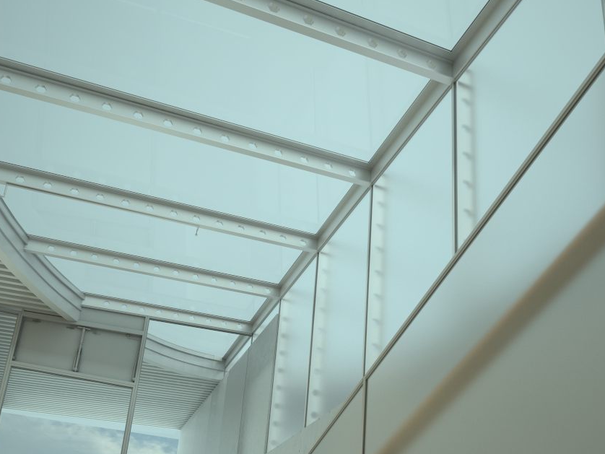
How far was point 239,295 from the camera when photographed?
424 inches

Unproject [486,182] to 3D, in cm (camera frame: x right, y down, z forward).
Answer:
(145, -33, 506)

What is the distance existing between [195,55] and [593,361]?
5.68m

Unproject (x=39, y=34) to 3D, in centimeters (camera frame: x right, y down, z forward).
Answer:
(-234, -163, 626)

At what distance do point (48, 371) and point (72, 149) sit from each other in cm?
426

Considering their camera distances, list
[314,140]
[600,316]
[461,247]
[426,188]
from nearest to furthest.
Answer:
[600,316] < [461,247] < [426,188] < [314,140]

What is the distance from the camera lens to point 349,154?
7490 mm

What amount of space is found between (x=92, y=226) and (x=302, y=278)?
9.95ft

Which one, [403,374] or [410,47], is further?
[410,47]

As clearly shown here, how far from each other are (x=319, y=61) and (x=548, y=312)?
5.24 meters

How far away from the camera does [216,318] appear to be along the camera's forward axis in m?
11.6

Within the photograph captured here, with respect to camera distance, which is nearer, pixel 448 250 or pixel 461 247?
pixel 461 247

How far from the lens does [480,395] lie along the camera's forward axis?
1573mm

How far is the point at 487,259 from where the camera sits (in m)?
1.76

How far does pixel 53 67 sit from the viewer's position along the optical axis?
21.6 feet

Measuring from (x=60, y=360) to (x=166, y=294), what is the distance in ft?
6.83

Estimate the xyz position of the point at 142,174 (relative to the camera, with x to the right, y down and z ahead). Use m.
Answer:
(-1.92, -0.59, 7.94)

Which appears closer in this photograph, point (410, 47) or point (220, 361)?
point (410, 47)

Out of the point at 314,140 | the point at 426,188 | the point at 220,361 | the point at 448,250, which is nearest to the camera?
the point at 448,250

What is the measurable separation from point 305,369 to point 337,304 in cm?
115

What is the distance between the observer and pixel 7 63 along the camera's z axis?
6.54 m

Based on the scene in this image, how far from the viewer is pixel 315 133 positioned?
23.7 feet

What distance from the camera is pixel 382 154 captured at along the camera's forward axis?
7.44m
